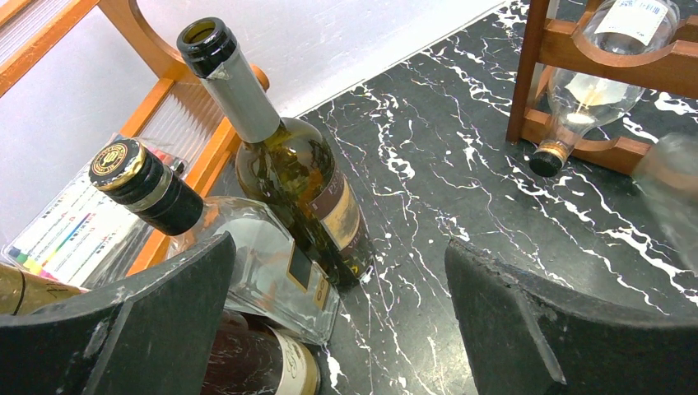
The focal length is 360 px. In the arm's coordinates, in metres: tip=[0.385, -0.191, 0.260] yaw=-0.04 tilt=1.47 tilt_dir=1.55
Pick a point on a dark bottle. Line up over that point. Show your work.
Dark bottle: pixel (291, 177)
Where the gripper would land: (399, 353)
Error right in the image ~ -0.045 m
Error up in the image ~ 0.080 m
Image right, in the arm's axes = (cos(yaw), sin(yaw)) = (cos(-0.04), sin(-0.04)) = (0.999, -0.040)
Image up, in the arm's axes = (-sin(yaw), cos(yaw)) = (0.040, 0.999)
Move = error right * image right + error up * image up = -0.045 * (0.999, -0.040) + 0.080 * (0.040, 0.999) = (-0.042, 0.082) m
Target = tip + move = (0.385, -0.191) + (-0.042, 0.082) = (0.343, -0.109) m
Distance to move = sqrt((-0.042)**2 + 0.082**2) = 0.092 m
Lined up already (within 0.02 m)? 0.092 >= 0.02, so no
